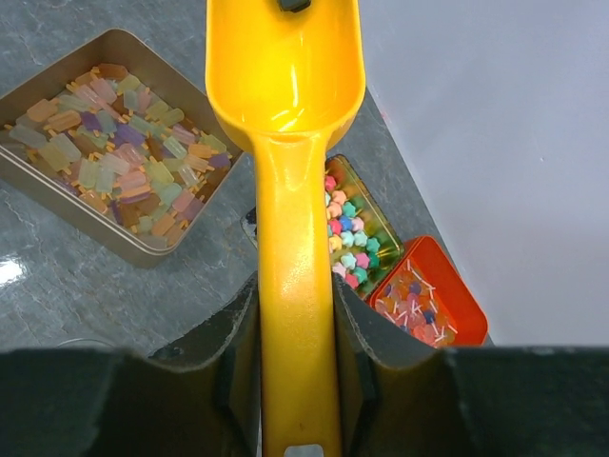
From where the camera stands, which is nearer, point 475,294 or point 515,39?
point 515,39

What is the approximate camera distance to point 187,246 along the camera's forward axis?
1.333 feet

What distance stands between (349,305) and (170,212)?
33.2cm

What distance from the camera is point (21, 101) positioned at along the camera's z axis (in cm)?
32.9

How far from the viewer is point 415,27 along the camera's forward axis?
0.616m

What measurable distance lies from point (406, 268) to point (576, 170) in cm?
27.1

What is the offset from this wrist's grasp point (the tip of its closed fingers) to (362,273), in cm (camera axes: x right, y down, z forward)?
(8.3, 4.0, 36.5)

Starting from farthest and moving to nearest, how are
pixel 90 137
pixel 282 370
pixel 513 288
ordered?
pixel 513 288 > pixel 90 137 > pixel 282 370

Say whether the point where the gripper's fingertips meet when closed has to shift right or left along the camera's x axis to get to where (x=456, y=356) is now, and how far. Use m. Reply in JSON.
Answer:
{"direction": "right", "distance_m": 0.016}

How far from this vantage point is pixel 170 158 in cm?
41.8

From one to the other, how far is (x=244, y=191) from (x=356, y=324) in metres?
0.392

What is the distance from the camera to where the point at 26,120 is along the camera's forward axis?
346 millimetres

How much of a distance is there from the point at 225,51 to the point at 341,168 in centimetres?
39.4

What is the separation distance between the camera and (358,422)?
0.070m

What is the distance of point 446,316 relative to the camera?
0.601 meters

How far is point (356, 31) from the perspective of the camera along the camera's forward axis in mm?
143

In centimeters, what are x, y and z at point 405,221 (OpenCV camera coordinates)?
(17.5, -1.4, 63.4)

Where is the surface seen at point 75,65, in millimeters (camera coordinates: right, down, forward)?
(-225, -162, 364)

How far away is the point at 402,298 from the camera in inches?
21.85

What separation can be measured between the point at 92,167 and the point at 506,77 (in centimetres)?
56.3

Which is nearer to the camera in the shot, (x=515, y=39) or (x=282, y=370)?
(x=282, y=370)

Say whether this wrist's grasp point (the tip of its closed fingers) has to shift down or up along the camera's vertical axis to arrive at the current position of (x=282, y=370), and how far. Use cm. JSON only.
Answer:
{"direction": "down", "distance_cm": 1.8}

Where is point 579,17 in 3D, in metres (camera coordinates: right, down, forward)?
(0.352, -0.270, 0.470)

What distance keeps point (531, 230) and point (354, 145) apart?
12.28 inches

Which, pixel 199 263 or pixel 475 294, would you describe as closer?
pixel 199 263

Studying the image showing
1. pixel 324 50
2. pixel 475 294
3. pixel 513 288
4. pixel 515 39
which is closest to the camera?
pixel 324 50

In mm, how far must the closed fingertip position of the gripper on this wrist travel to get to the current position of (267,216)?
43
